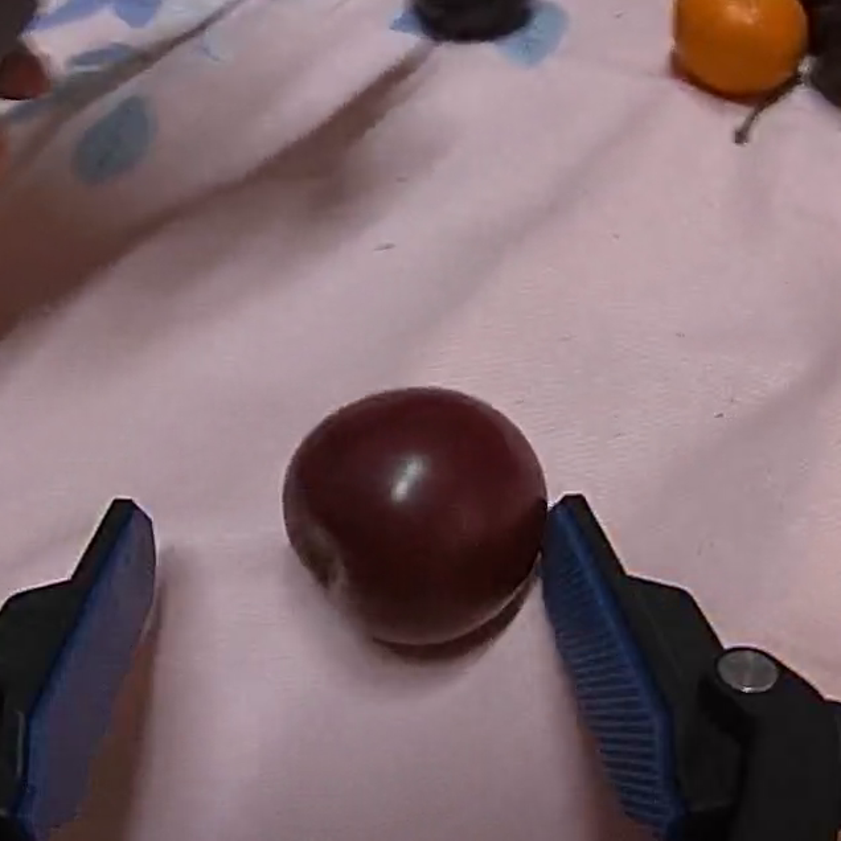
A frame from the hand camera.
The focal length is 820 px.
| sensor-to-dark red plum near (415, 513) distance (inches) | 4.1 |
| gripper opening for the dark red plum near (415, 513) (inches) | 1.4 |
